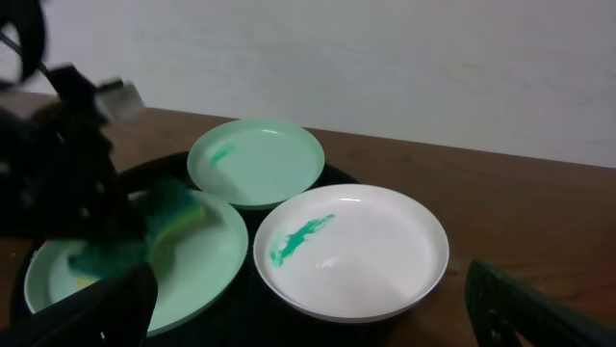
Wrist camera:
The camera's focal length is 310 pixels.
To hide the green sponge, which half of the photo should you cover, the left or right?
Left
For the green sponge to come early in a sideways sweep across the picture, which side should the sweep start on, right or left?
Left
